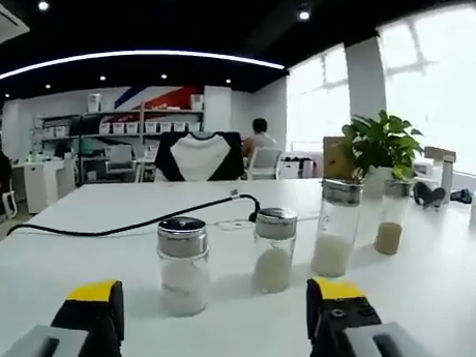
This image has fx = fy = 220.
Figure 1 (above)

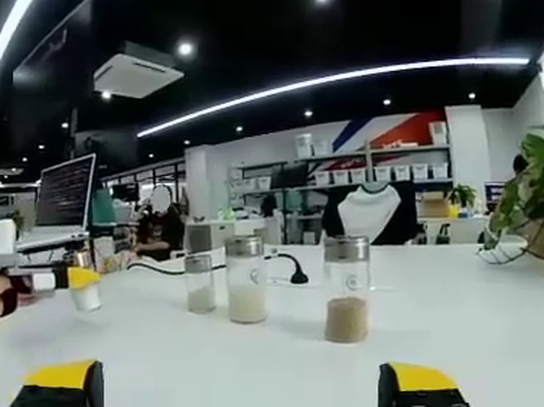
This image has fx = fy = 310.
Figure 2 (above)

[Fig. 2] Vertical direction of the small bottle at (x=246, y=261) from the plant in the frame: down
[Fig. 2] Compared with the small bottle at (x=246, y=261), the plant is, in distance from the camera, farther.
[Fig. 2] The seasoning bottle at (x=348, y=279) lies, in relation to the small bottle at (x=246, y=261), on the right side of it in the image.
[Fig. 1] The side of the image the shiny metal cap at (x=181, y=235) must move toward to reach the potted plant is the right.
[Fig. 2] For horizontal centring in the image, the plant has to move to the left.
